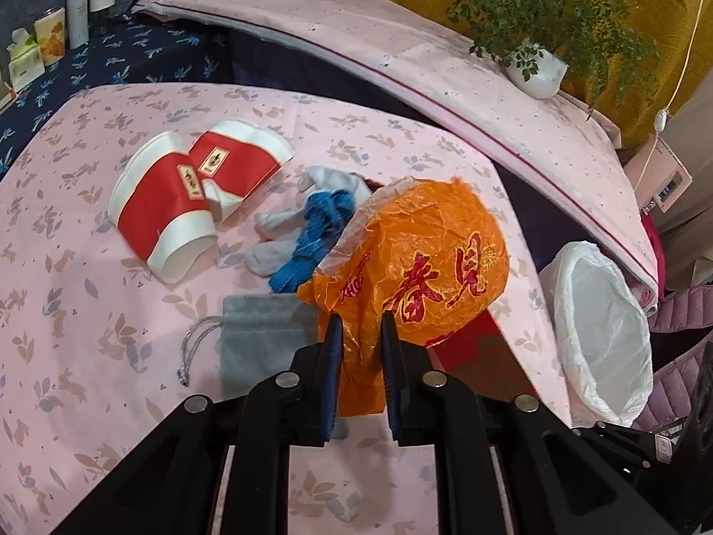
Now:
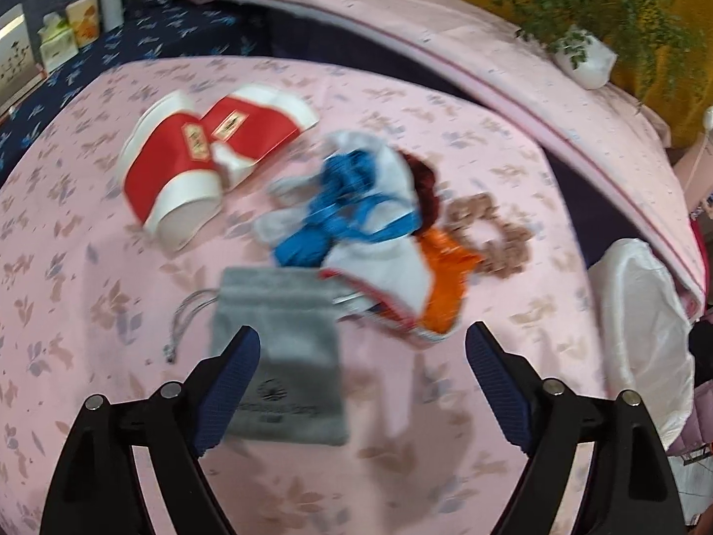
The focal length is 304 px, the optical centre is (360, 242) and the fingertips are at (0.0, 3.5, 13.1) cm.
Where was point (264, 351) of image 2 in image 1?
[268, 366]
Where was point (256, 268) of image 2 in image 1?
[255, 296]
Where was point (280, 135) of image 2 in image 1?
[261, 171]
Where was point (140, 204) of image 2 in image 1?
[138, 241]
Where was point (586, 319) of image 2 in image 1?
[540, 316]
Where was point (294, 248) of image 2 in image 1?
[287, 277]
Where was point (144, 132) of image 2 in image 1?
[137, 171]
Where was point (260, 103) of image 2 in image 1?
[240, 138]
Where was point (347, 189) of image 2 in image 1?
[331, 225]
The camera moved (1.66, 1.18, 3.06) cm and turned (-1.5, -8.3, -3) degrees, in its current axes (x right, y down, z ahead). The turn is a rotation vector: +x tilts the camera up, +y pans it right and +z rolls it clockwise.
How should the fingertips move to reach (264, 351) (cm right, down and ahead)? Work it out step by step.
Match in image 1: (268, 366)
Lens distortion: significant, but it mostly cancels in the depth
Without the rotation = (268, 366) rotated by (1.5, 8.3, 3) degrees = (309, 349)
Disparity in x = 309 - 264 = 45 px
Pixels from centre = 309 - 360 = -51 px
Depth = (focal length · move right - pixels from centre · move ahead) / disparity = (304 · 1.66 - (-51) · 3.06) / 45 = (504.64 - (-156.06)) / 45 = 660.7 / 45 = 14.7 cm
Right of the camera ≈ -5.1 cm
Down from the camera ≈ 5.7 cm
From the fingertips = (right, down, depth) - fingertips = (-5.1, 5.7, 14.7) - (0.0, 3.5, 13.1) = (-5.1, 2.2, 1.6) cm
Is that point where the fingertips would close? no
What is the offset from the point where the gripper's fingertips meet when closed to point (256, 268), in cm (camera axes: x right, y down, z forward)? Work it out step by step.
Match in image 1: (255, 296)
Lens distortion: small
Without the rotation = (255, 296) rotated by (1.5, 8.3, 3) degrees = (300, 282)
Disparity in x = 300 - 256 = 44 px
Pixels from centre = 300 - 360 = -60 px
Depth = (focal length · move right - pixels from centre · move ahead) / disparity = (304 · 1.66 - (-60) · 3.06) / 44 = (504.64 - (-183.6)) / 44 = 688.24 / 44 = 15.6 cm
Right of the camera ≈ -5.6 cm
Down from the camera ≈ 1.4 cm
From the fingertips = (right, down, depth) - fingertips = (-5.6, 1.4, 15.6) - (0.0, 3.5, 13.1) = (-5.6, -2.1, 2.5) cm
Is that point where the fingertips would close? no
